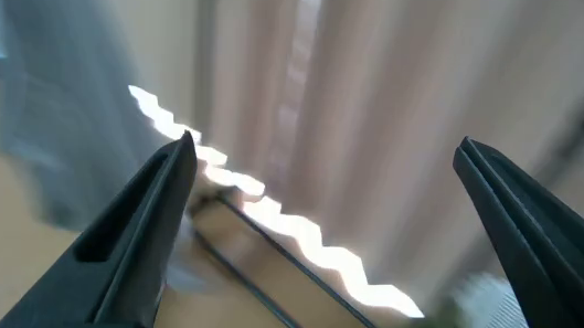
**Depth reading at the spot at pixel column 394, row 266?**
102.6 centimeters

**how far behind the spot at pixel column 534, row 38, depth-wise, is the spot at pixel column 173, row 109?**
70.2 centimeters

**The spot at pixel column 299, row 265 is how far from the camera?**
107.9 centimeters

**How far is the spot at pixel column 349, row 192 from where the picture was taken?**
98.7 centimeters

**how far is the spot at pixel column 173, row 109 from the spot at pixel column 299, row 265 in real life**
69.5 centimeters

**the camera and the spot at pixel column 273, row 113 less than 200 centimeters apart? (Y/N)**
Y

